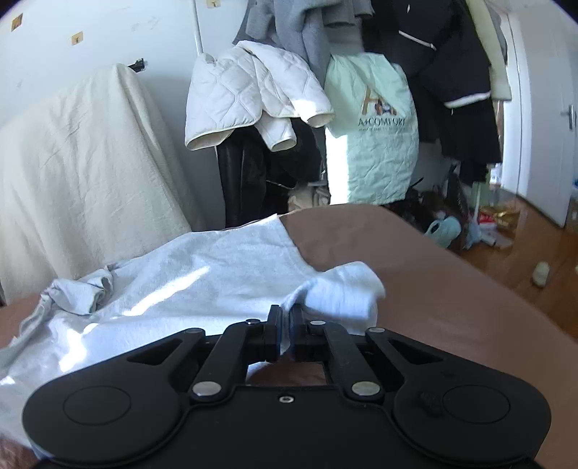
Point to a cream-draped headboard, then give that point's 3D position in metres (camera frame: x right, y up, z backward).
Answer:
(72,162), at (-0.634, 0.261, -0.571)

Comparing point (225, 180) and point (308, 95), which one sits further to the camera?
point (225, 180)

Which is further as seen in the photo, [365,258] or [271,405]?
[365,258]

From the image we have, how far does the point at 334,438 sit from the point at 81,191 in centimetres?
85.8

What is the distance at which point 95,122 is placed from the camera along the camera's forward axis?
1.861 ft

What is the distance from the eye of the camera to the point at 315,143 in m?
0.827

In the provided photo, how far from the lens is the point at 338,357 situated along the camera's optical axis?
7.1cm

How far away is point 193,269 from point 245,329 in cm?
39.1

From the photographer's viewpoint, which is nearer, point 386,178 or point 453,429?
point 453,429

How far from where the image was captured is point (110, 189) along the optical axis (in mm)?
637

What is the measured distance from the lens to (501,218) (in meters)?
1.317

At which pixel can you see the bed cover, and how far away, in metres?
[452, 289], 0.314 metres

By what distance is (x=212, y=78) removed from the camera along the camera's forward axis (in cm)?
59.9

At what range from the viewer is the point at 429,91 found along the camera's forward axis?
79.4 centimetres

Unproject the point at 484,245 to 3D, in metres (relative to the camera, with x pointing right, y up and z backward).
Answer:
(1.190, 0.026, -1.269)

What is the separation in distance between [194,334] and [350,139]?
809mm

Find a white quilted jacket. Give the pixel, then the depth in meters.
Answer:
[249, 90], 0.614 meters

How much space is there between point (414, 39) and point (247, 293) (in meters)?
1.013

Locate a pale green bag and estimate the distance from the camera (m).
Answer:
(379, 144), 0.782 m

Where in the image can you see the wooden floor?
(524, 259)

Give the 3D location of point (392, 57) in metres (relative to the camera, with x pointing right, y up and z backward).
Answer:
(0.406, 0.734, -0.759)

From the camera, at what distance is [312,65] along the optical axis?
66.7cm
